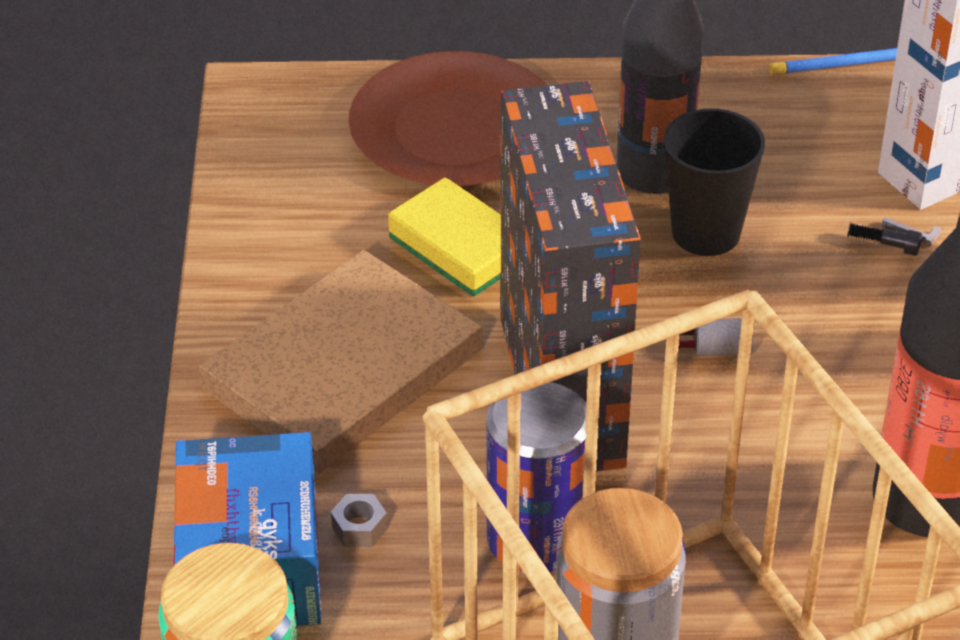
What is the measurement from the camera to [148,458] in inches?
109.54

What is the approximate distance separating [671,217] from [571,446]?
348mm

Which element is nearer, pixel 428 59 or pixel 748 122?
pixel 748 122

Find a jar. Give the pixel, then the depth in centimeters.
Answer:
[622, 566], 130.3 centimeters

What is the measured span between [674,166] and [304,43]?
179.7 centimetres

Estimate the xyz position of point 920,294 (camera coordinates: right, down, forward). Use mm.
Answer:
(270, -16, 1391)

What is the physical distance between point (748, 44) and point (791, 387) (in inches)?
81.96

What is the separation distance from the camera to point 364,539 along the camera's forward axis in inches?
58.94

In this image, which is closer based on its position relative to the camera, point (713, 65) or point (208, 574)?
point (208, 574)

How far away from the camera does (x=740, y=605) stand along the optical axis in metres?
1.467

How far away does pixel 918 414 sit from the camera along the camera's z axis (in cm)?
143.7

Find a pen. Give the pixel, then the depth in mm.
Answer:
[832,61], 1860 mm

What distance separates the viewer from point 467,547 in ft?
4.276

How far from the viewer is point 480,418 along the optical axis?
1586 mm

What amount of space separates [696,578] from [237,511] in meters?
0.303

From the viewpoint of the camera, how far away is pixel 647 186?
68.96 inches

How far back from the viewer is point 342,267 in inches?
65.44

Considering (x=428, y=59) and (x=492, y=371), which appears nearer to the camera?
(x=492, y=371)

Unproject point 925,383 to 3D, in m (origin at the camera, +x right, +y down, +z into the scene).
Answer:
(0.279, 0.040, 1.417)
